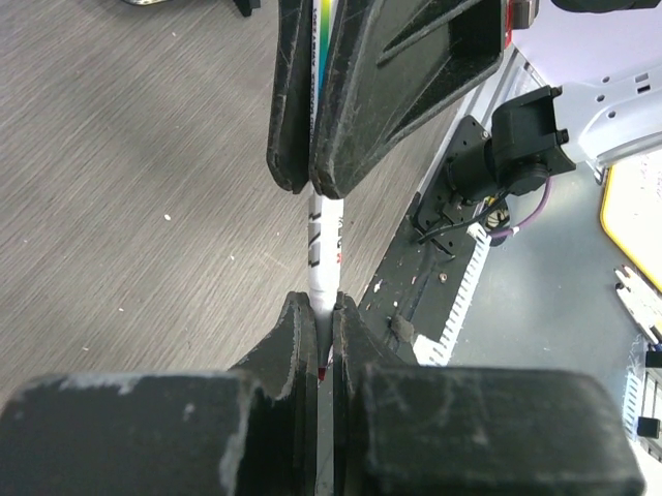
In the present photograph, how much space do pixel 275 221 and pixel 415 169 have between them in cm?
19.7

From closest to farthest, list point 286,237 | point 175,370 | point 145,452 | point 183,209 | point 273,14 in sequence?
point 145,452 < point 175,370 < point 183,209 < point 286,237 < point 273,14

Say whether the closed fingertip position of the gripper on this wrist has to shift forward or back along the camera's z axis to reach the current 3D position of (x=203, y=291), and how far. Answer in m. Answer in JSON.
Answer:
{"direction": "forward", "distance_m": 0.183}

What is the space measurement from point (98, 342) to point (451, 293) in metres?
0.355

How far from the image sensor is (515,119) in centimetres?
39.7

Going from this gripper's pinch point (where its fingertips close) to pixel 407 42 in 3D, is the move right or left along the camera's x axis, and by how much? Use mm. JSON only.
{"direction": "right", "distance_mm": 24}

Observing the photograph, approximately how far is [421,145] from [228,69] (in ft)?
0.789

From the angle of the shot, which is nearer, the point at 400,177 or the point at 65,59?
the point at 65,59

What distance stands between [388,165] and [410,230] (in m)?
0.078

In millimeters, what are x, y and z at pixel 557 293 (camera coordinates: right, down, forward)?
(322, 63, 577)

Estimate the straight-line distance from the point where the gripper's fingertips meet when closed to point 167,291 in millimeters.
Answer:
211

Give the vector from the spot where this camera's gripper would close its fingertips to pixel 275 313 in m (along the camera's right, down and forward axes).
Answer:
(-0.047, 0.038, 0.211)

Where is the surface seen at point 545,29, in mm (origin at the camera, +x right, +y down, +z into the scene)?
(327, -339, 615)

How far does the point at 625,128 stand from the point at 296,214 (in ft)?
0.969

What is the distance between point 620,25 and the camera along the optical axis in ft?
1.857

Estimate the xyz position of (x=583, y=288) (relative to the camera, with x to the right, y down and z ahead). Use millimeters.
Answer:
(384, 59, 614)

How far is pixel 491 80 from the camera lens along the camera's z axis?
0.604 m

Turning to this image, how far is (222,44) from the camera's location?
389 mm

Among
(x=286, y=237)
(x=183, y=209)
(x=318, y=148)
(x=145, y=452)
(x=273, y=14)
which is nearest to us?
(x=145, y=452)

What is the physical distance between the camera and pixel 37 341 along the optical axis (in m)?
0.270

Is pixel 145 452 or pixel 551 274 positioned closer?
pixel 145 452

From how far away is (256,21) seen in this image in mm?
414

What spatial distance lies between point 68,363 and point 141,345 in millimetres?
46

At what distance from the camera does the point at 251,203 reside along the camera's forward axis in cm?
37.0

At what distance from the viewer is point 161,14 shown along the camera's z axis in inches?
14.30

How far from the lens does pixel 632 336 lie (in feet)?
2.153

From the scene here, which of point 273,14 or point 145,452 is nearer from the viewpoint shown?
point 145,452
